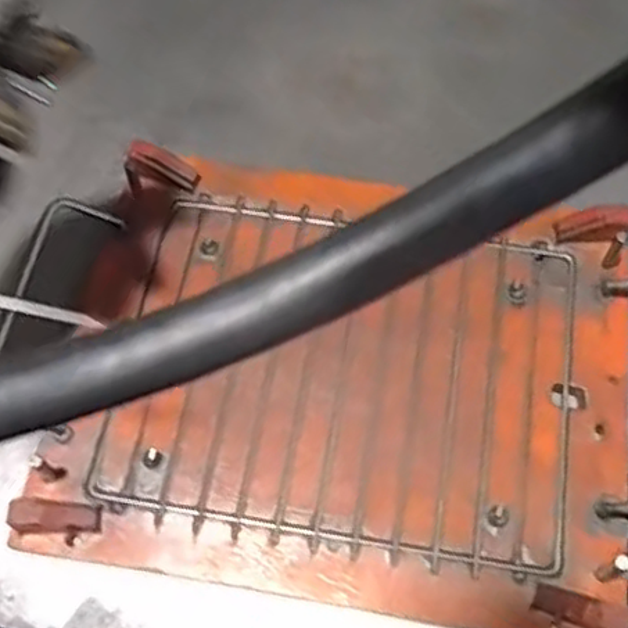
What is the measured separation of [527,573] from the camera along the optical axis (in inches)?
16.49

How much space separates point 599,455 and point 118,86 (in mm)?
377

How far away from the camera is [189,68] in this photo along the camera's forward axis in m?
0.57

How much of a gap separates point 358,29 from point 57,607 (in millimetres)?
402

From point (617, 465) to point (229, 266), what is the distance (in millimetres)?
241

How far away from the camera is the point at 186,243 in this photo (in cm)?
50.3

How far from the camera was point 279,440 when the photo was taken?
1.474ft

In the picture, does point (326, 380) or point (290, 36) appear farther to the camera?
point (290, 36)

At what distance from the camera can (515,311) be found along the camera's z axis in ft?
1.56

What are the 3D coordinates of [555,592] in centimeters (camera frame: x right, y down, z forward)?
(11.6, 13.4, 40.8)

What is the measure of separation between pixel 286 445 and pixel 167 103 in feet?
0.81

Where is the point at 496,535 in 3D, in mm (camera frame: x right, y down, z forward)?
(92, 112, 427)

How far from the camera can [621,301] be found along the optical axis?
478mm

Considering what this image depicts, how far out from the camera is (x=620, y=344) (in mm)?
467

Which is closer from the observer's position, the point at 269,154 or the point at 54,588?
the point at 54,588

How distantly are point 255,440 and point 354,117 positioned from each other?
22.8 centimetres

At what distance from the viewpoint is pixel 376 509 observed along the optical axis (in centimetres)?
43.3

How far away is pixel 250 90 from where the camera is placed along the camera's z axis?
0.56 m

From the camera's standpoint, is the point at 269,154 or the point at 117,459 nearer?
the point at 117,459

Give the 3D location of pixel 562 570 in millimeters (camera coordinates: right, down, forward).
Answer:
(123, 127, 419)

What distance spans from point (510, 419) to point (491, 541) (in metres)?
0.07
